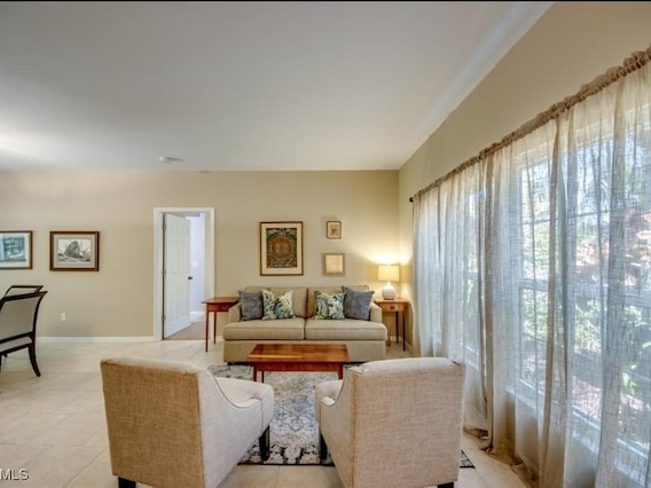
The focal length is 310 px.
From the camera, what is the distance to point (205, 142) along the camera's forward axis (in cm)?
341

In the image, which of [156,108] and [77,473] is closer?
[77,473]

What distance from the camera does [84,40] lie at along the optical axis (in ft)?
5.54

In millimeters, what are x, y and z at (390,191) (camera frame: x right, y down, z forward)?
(982, -799, 4726)

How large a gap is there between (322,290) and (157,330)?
2.60 m

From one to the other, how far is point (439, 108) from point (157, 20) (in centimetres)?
220

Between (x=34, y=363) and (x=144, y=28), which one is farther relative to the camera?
(x=34, y=363)

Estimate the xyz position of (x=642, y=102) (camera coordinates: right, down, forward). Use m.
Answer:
(1.14, -0.51, 1.14)

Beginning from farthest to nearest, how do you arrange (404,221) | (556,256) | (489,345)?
1. (404,221)
2. (489,345)
3. (556,256)

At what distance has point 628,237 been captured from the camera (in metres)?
1.19

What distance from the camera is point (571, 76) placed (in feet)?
4.87

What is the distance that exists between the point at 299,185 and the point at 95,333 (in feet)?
12.6

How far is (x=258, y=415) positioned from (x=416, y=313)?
2.53 m

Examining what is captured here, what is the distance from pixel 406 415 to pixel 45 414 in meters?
2.93

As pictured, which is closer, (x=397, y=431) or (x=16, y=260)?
(x=397, y=431)

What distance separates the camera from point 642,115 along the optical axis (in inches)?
45.1

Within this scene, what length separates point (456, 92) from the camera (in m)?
2.43

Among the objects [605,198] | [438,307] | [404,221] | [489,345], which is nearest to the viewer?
[605,198]

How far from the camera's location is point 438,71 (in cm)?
216

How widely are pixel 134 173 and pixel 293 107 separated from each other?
3.32 metres

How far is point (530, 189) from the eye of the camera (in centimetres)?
173

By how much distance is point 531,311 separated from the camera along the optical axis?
1740 millimetres

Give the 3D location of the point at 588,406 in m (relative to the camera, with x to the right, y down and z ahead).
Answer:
(1.13, 0.70, 1.36)
